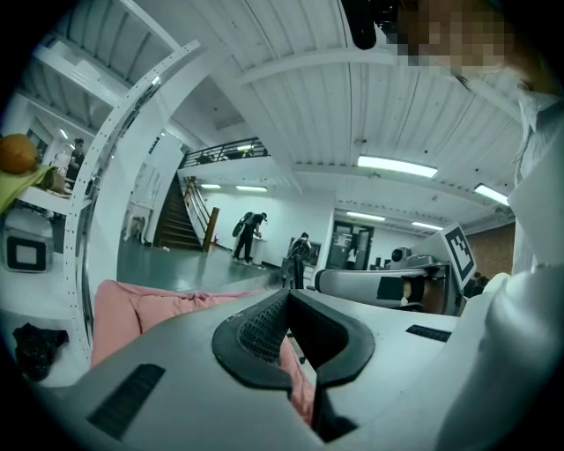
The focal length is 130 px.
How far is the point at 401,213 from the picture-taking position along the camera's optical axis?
10.903 feet

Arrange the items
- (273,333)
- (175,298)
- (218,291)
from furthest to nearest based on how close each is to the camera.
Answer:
1. (218,291)
2. (175,298)
3. (273,333)

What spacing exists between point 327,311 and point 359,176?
2.619m

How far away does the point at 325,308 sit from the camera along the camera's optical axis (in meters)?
0.074

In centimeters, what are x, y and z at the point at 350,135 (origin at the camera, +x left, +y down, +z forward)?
(-94.9, -131.1, 163.8)

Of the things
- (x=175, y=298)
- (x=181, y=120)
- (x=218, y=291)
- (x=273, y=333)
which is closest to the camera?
(x=273, y=333)

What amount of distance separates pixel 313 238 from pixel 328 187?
144.3cm

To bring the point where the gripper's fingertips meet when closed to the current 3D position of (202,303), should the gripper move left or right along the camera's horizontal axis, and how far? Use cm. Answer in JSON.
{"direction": "left", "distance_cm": 29.3}

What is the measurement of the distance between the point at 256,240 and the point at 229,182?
7.653ft

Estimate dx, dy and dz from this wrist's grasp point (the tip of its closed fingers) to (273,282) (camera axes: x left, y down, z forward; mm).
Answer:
(311, 1401, 3027)

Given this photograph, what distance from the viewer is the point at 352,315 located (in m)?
0.061

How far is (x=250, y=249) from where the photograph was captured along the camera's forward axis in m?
3.373

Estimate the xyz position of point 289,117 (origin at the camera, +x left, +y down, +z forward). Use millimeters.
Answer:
(-53, -1558, 1643)

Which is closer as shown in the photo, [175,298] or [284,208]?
[175,298]

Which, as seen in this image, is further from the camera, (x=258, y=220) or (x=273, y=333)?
(x=258, y=220)

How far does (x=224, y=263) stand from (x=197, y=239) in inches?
47.19

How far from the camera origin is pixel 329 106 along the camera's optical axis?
1300mm

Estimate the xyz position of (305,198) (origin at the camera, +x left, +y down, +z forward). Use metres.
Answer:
(-0.561, -0.728, 3.759)

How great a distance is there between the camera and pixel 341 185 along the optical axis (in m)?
3.151

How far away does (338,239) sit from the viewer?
206.53 inches

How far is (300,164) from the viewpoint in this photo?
106.99 inches

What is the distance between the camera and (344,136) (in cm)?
171.2

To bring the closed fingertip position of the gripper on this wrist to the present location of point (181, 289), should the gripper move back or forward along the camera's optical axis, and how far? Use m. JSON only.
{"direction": "forward", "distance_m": 1.149}

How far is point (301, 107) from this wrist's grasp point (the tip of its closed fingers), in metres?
2.079

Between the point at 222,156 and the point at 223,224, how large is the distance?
7.432 ft

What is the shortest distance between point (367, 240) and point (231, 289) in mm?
5050
